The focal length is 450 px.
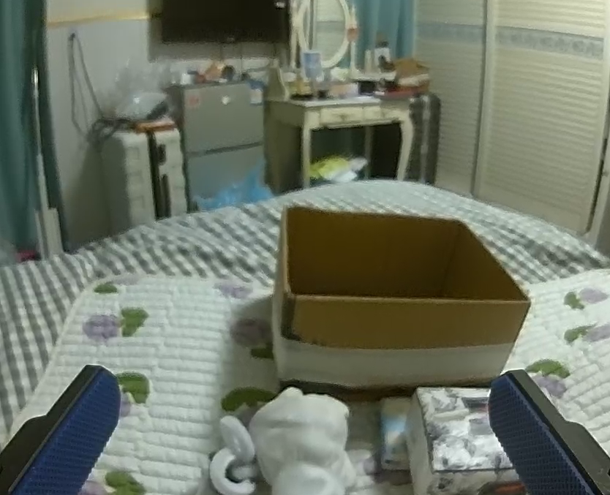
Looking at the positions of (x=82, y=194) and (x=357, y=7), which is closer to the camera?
(x=82, y=194)

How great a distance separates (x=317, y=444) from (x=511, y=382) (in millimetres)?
208

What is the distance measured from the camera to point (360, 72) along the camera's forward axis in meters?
2.430

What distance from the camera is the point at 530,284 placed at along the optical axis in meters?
0.572

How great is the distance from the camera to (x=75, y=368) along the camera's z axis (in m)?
0.382

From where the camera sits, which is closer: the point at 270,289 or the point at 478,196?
the point at 270,289

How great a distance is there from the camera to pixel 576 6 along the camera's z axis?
176.9 cm

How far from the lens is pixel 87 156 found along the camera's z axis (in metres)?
1.912

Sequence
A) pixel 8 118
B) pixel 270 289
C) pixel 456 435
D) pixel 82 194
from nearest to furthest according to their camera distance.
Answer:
pixel 456 435 < pixel 270 289 < pixel 8 118 < pixel 82 194

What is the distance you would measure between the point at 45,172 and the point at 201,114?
791 mm

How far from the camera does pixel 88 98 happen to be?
1.825 m

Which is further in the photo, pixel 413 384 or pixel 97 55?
pixel 97 55

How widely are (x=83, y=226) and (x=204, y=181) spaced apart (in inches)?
26.24

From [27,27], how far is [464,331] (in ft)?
7.098

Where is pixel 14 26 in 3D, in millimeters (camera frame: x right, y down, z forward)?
(-1301, -992, 1543)

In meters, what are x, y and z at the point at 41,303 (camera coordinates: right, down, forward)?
(-0.300, 0.065, 0.449)

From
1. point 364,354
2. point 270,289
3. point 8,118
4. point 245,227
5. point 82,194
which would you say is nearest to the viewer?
point 364,354

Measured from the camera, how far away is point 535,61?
2077 millimetres

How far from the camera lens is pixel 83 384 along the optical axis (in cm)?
9.3

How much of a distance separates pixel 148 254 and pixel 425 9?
2.756 m

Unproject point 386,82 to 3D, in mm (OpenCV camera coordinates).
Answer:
(456, -920, 2376)

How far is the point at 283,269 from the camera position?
14.33 inches

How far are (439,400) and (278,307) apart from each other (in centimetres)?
15.5
